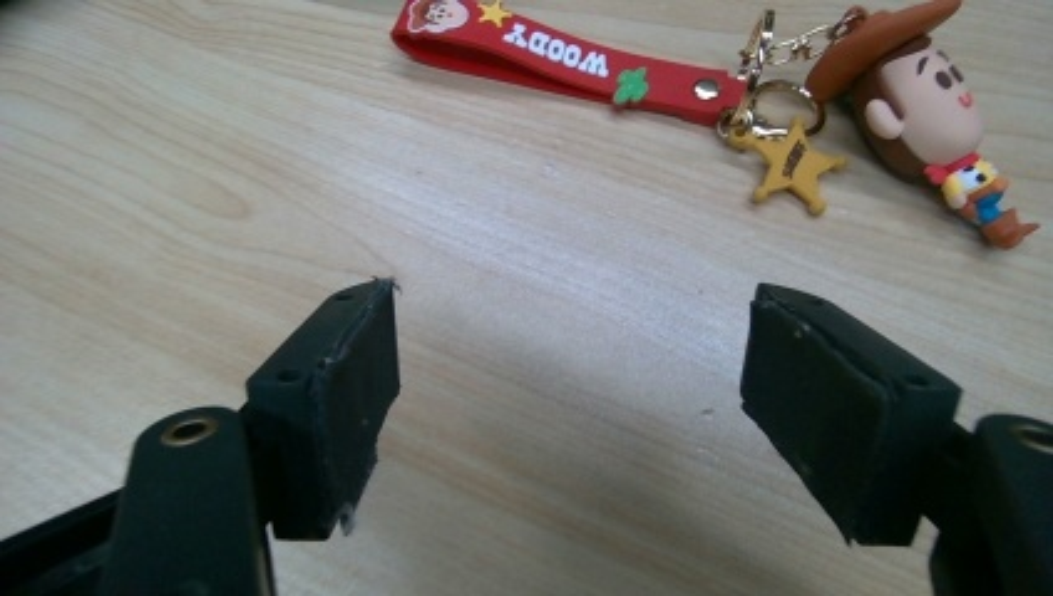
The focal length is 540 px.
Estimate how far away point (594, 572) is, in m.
0.12
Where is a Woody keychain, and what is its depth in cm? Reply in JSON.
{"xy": [882, 68], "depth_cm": 14.3}
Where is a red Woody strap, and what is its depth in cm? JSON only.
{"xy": [463, 36], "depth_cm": 15.7}
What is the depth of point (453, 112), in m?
0.16
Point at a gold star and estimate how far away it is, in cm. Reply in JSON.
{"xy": [798, 165], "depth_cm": 15.0}
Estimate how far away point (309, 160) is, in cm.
15.8
